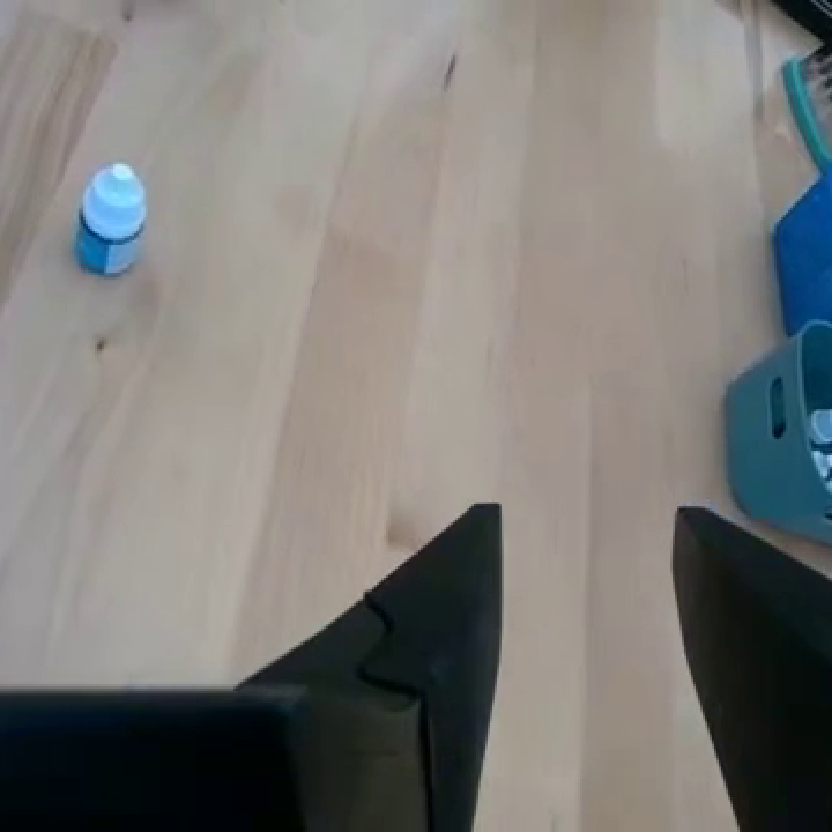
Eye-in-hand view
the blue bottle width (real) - 1.9 centimetres
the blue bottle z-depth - 23.5 centimetres
